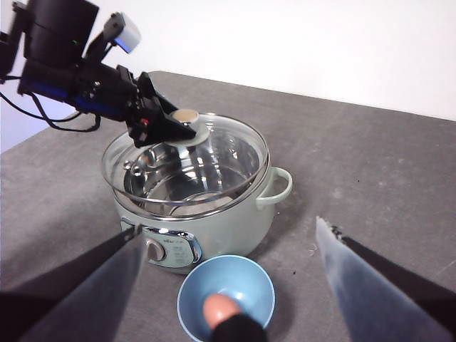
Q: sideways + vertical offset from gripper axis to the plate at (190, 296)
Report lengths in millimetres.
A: 55 mm to the left / 231 mm down
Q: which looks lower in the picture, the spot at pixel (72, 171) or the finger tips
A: the finger tips
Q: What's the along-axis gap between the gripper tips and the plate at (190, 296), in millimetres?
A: 213 mm
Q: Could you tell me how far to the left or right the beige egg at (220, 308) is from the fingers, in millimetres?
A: 16 mm to the left
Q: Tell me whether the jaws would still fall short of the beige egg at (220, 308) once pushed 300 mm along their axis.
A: nope
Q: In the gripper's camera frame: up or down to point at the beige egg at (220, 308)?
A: down
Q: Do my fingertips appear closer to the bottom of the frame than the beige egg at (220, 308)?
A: nope
